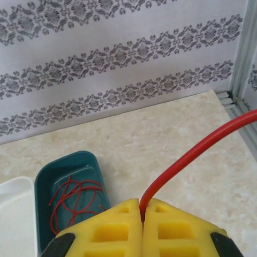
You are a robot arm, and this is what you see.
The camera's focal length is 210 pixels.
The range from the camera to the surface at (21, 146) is 28.0 in.
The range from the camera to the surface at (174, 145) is 23.1 in.
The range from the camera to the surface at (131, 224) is 2.7 in.
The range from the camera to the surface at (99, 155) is 24.5 in.
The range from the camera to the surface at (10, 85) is 22.6 in.
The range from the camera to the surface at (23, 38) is 19.2 in.
